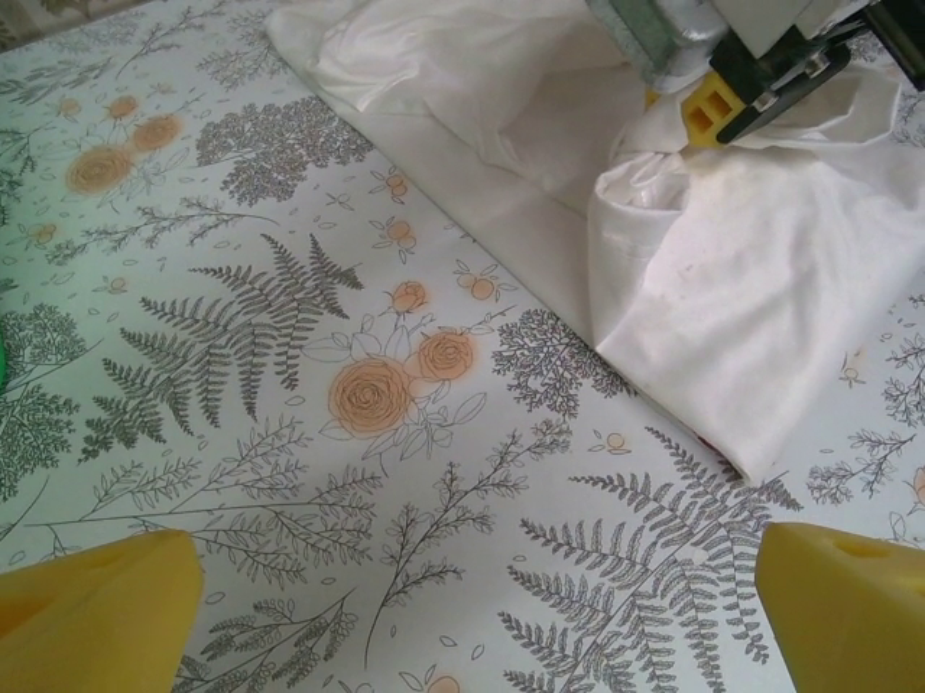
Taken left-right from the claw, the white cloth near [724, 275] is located 0.12 m to the right.
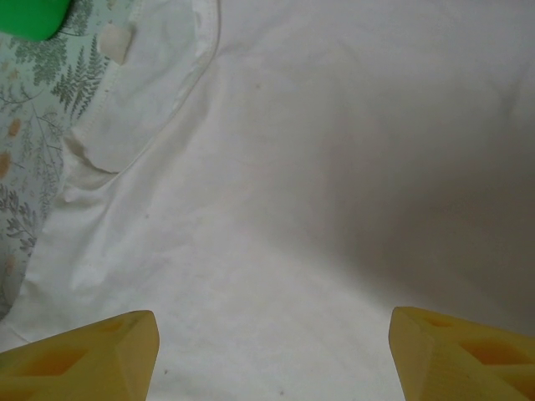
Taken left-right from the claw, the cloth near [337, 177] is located 0.03 m to the right.
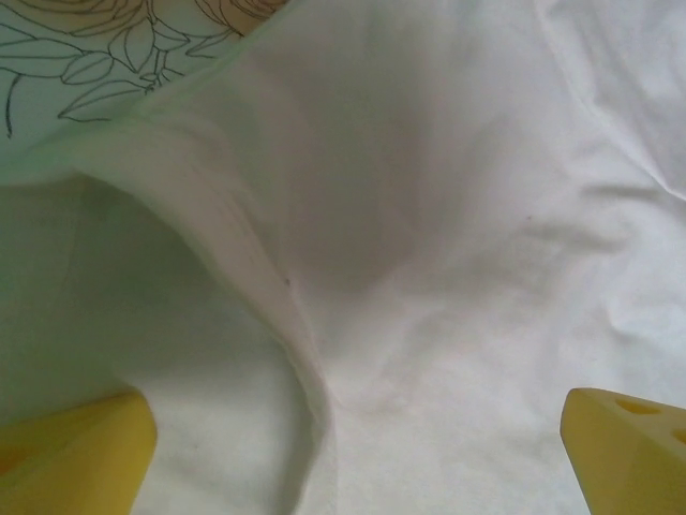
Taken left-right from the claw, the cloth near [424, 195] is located 0.02 m to the right.
